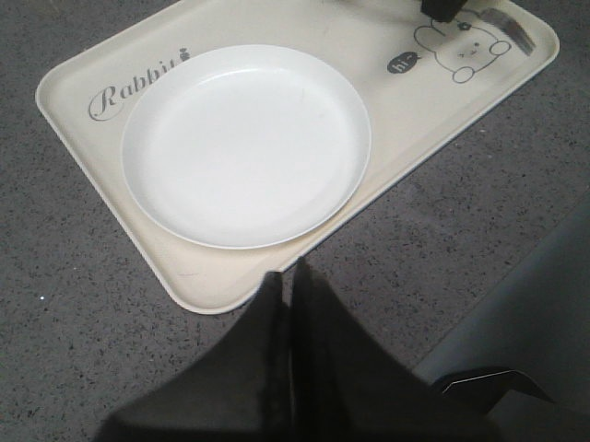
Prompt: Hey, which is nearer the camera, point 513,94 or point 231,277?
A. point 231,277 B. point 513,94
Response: A

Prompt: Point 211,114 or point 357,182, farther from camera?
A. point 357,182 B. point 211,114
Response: B

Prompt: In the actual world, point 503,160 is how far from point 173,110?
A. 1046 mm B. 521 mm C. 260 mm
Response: C

